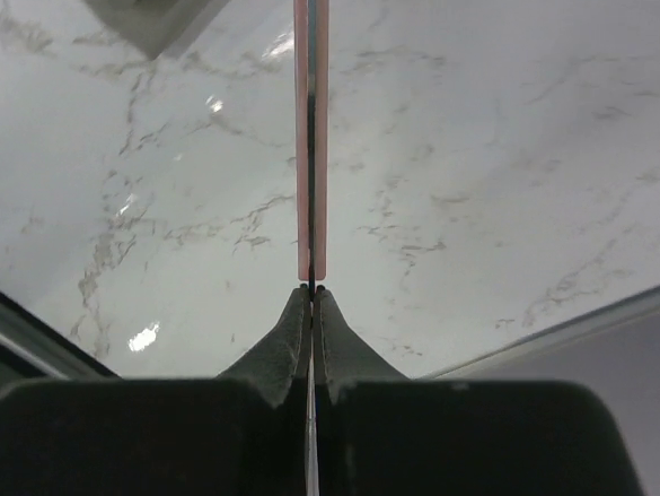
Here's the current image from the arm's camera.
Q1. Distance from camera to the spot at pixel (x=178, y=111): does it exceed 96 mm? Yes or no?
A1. Yes

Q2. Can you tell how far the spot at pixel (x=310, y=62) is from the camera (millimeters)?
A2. 113

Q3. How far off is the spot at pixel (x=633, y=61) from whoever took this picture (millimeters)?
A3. 179

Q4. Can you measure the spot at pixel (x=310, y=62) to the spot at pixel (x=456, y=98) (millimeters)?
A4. 100

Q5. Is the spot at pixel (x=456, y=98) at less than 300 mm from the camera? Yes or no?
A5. Yes

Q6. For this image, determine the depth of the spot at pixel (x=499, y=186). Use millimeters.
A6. 214

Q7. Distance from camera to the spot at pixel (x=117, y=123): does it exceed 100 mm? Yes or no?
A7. Yes

